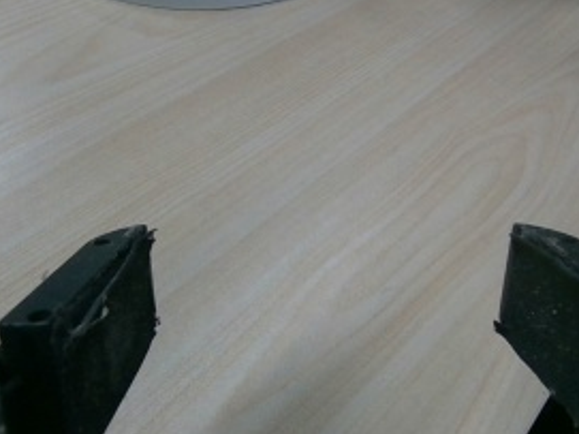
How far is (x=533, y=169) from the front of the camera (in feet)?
0.666

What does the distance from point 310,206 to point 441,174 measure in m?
0.060

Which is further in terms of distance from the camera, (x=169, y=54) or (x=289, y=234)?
(x=169, y=54)

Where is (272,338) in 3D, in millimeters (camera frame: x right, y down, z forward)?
(-5, 39, 150)

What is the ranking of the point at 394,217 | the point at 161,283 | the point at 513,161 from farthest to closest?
the point at 513,161, the point at 394,217, the point at 161,283

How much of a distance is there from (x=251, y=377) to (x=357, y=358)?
34mm

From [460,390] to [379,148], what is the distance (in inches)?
4.18

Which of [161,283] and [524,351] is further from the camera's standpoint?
[161,283]

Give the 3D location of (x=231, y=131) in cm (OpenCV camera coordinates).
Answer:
(-2.6, -3.8, 20.8)

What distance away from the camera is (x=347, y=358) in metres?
0.147

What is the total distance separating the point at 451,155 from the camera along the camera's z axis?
0.675ft

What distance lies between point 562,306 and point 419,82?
0.183 m

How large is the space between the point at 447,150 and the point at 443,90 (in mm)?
44

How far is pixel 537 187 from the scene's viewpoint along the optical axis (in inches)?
7.76

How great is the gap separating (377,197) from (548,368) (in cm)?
11.3

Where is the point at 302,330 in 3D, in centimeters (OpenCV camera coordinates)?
(0.4, 3.7, 15.2)

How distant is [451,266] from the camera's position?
17.0 centimetres

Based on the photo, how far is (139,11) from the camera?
265mm

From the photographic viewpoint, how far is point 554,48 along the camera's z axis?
0.265 m

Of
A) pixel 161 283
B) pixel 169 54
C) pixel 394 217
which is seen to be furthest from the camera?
pixel 169 54

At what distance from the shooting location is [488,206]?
18.9 cm

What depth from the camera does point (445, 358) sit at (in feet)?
0.487

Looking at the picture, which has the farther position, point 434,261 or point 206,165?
point 206,165
